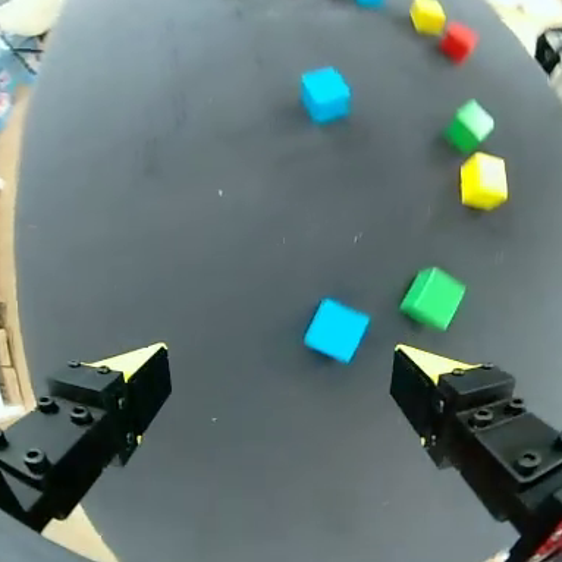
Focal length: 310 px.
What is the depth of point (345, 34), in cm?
27.2
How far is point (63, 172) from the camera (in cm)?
25.4
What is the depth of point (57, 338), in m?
0.218
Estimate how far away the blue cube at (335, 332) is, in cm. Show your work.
Real size ≈ 3.3 cm
Edge pixels: (324, 354), (348, 307)
Size in the image = √((348 − 324)² + (354 − 307)²) = 53 px
Depth = focal length × real size / size in the image = 310 × 3.3 / 53 = 19.3 cm
